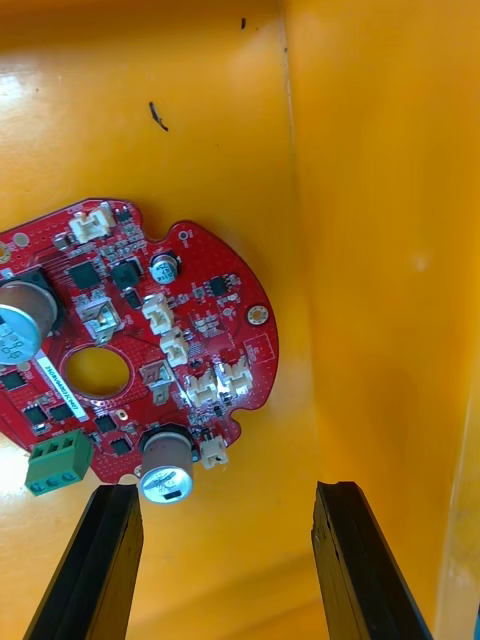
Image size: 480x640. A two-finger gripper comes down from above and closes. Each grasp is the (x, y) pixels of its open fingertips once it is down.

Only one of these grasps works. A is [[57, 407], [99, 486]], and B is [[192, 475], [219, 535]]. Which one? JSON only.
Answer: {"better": "A", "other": "misses"}

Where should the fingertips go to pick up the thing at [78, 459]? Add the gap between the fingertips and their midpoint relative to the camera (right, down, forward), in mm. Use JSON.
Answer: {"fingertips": [[40, 415], [82, 486]], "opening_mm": 32, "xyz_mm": [-52, 45, 122]}

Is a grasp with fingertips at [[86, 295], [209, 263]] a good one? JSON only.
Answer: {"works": false, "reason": "slips"}

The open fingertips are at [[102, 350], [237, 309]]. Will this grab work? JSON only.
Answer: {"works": true}

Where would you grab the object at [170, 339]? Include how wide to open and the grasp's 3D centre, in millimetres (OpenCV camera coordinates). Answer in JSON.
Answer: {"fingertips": [[119, 343], [217, 309]], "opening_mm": 29, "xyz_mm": [-17, 4, 108]}

